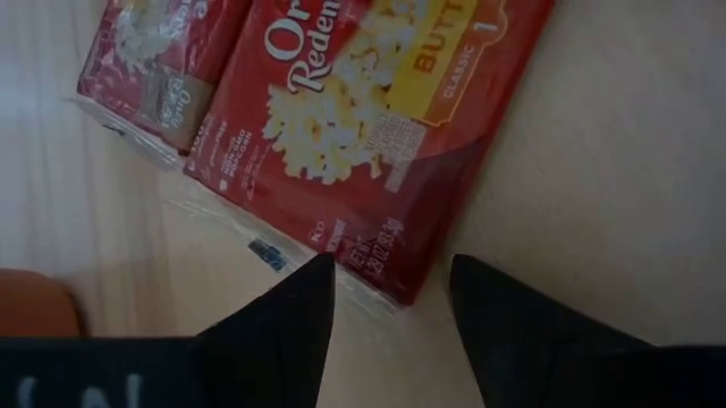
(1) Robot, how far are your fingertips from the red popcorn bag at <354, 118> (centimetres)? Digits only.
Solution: 5.0
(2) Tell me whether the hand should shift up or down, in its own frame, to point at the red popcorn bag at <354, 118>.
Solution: up
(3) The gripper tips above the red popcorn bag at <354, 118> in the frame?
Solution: no
